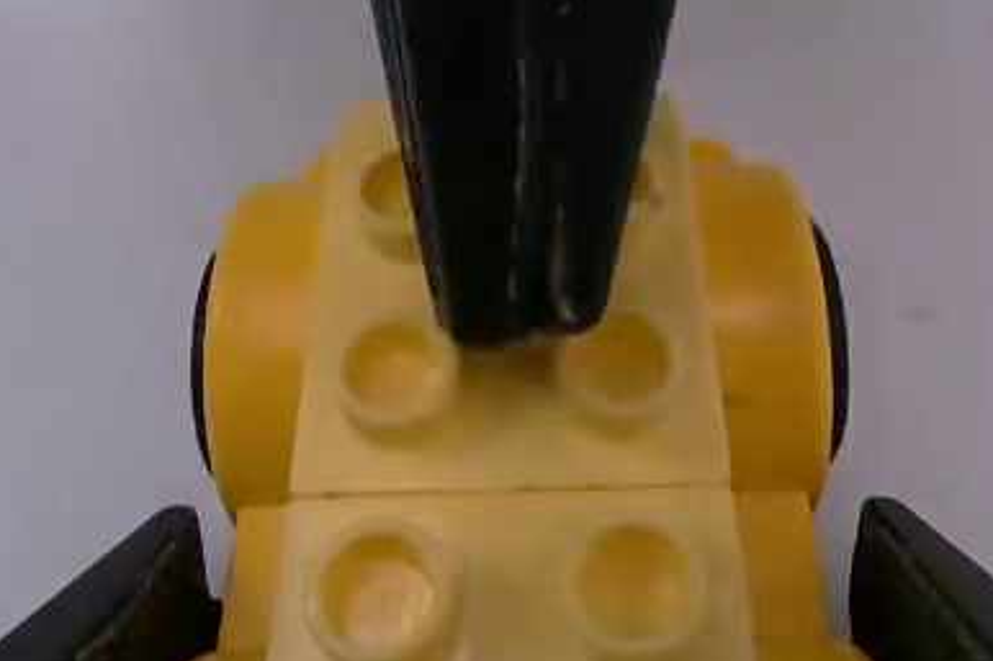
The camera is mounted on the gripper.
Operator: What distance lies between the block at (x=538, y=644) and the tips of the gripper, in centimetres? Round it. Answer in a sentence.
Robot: The Euclidean distance from the gripper fingertips to the block at (x=538, y=644) is 3 cm.
